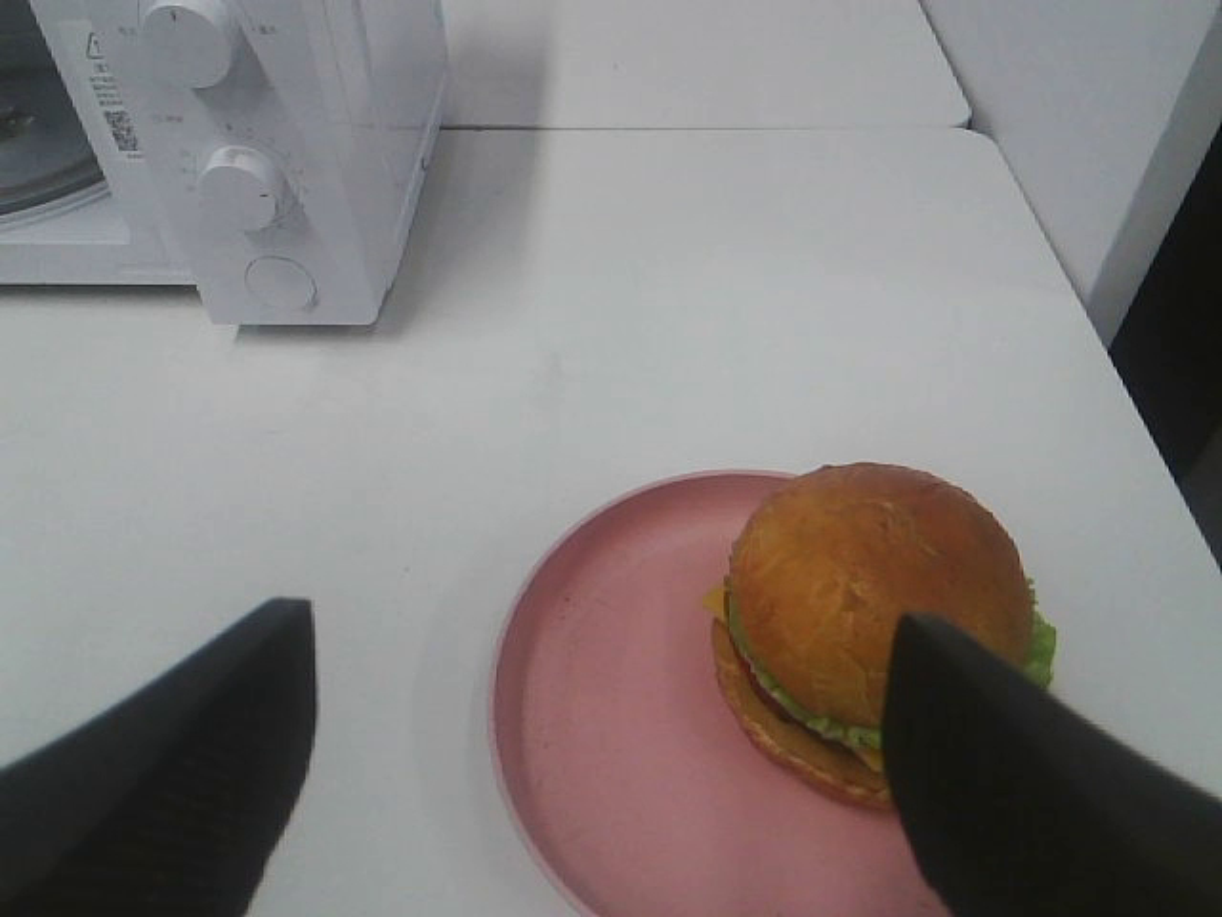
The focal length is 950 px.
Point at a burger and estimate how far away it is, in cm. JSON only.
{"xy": [869, 595], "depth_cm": 29.9}
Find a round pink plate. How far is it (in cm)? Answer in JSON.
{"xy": [611, 709], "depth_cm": 37.3}
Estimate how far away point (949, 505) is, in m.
0.320
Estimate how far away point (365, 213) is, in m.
0.500
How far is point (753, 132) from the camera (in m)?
0.696
